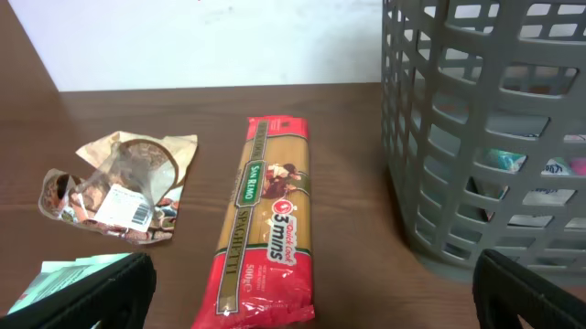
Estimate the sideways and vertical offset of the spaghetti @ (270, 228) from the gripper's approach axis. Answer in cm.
left by 2.2 cm; down by 9.9 cm
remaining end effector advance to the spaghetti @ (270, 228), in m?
approx. 0.148 m
